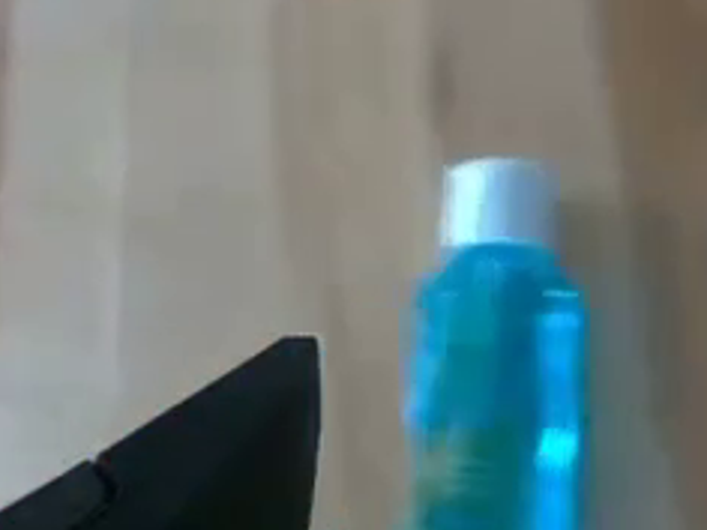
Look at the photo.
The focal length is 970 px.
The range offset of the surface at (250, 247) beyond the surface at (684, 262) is 4.9 cm.
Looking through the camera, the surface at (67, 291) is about 27.4 cm away.
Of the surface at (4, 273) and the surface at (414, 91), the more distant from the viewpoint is the surface at (4, 273).
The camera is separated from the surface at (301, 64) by 26.2 cm.
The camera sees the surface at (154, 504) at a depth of 7.1 cm.
